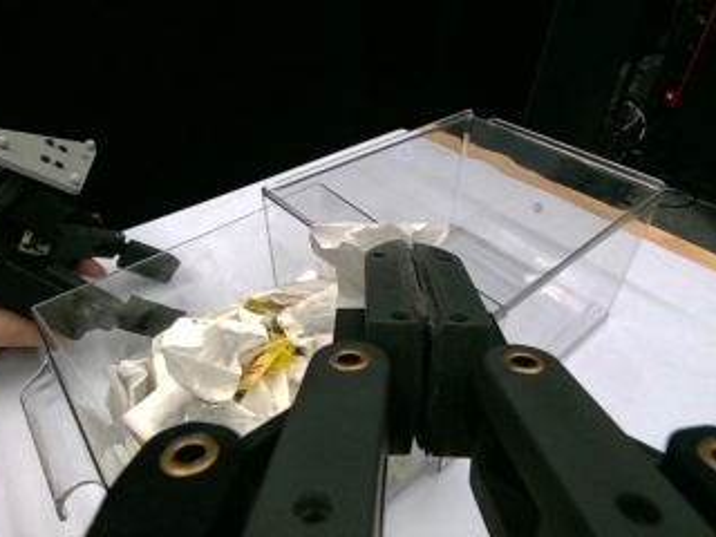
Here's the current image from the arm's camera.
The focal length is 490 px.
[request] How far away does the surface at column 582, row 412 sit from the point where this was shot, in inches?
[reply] Looks like 2.4 in.
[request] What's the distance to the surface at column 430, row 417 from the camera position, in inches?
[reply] Approximately 3.2 in.
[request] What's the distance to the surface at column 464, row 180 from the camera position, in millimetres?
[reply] About 405 mm.
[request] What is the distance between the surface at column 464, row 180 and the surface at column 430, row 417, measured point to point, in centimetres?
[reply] ~34.7 cm
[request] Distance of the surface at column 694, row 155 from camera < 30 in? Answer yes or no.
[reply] No.
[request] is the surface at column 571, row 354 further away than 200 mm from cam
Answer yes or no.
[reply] Yes.
